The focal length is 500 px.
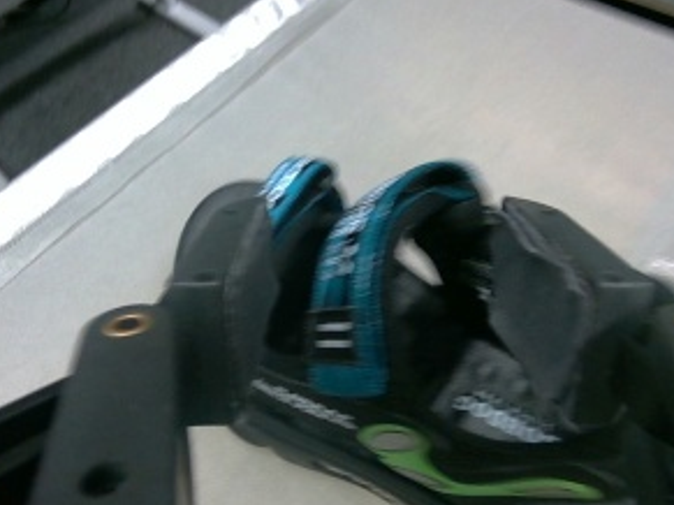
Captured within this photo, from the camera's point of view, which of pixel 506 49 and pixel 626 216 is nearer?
pixel 626 216

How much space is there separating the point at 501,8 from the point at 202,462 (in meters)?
0.268

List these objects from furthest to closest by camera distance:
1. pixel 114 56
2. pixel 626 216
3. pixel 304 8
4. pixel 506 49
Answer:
1. pixel 114 56
2. pixel 304 8
3. pixel 506 49
4. pixel 626 216

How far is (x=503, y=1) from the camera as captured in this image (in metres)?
0.276

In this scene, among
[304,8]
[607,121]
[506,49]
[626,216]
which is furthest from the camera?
[304,8]

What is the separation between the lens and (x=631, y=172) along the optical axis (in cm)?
21.6

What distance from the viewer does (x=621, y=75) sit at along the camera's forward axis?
244mm

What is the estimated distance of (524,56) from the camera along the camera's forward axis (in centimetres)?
25.5

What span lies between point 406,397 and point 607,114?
0.184 metres

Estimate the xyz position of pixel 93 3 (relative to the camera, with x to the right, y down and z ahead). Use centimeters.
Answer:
(-82.0, -84.1, 170.5)

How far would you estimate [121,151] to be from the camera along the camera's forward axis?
24.0 cm

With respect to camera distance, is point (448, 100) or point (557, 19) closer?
point (448, 100)

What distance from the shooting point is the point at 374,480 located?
14.5 cm

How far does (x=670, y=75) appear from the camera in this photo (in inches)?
9.47

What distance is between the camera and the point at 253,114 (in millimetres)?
251

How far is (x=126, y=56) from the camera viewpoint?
1.567 meters

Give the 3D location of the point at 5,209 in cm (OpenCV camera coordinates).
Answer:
(-14.6, -1.9, 22.4)

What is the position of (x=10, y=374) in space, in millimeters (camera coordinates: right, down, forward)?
(-124, 46, 193)

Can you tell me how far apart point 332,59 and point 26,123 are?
4.951ft

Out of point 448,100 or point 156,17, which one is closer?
point 448,100

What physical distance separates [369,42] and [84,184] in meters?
0.160

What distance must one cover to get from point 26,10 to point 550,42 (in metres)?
1.984

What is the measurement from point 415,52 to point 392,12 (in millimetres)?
34
